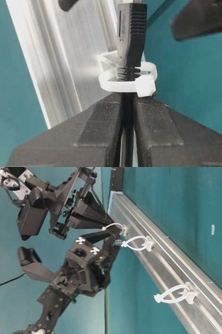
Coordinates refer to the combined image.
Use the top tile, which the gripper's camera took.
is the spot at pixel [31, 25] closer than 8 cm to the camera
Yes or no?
No

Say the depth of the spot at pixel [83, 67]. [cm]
19.1 cm

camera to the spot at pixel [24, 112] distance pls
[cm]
21.4 cm

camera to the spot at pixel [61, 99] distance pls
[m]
0.193 m

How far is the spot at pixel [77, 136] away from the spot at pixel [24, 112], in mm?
128 mm

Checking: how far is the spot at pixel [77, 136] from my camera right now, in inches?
3.7 in

